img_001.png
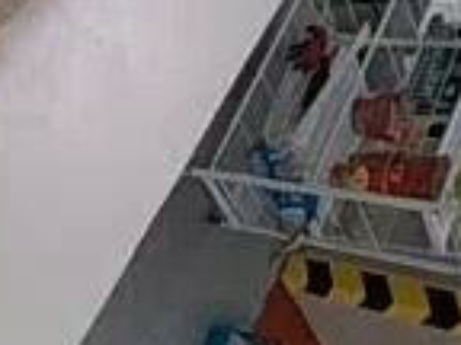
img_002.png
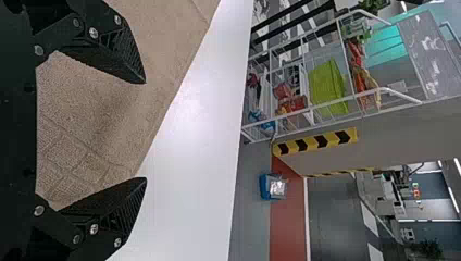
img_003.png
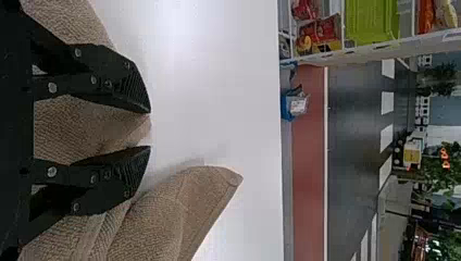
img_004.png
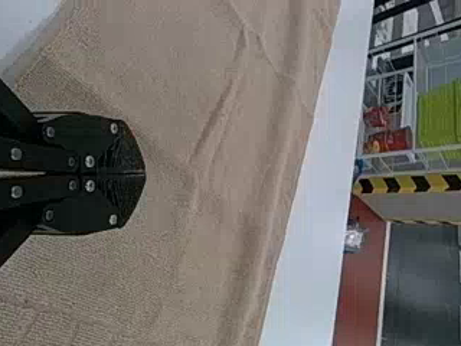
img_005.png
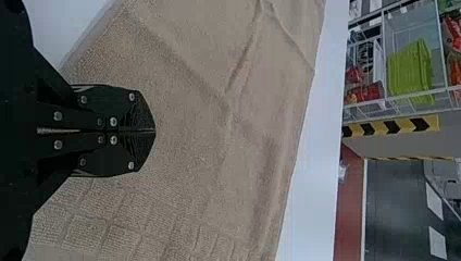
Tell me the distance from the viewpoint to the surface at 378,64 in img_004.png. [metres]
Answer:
2.61
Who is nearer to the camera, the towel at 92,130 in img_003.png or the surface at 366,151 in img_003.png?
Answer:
towel at 92,130 in img_003.png
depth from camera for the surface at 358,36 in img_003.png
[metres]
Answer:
1.12
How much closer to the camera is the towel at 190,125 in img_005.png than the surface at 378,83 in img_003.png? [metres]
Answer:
4.95
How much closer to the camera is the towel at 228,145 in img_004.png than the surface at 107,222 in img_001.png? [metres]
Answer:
0.09
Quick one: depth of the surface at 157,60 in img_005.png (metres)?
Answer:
0.25
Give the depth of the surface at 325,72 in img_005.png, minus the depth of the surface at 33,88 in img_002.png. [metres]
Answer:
0.43
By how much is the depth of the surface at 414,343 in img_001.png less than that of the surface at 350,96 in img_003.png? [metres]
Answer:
1.24
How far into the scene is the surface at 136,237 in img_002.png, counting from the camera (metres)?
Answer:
0.27
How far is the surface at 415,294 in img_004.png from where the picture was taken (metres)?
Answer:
3.37
